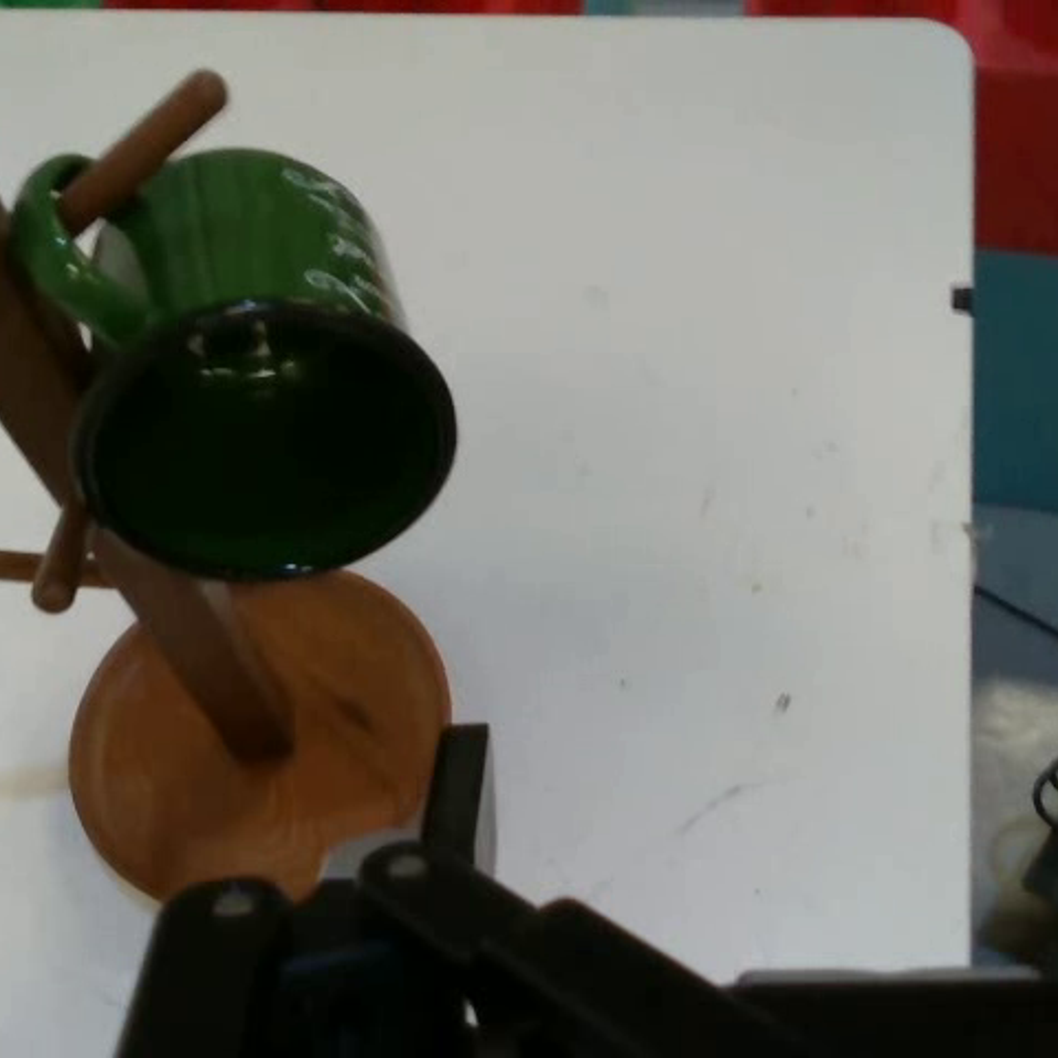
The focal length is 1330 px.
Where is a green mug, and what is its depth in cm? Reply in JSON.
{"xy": [267, 428], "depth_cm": 37.9}
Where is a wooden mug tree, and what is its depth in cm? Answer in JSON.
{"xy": [258, 726], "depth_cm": 49.5}
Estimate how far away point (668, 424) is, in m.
0.591
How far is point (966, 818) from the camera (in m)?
0.485
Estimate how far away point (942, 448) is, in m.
0.567
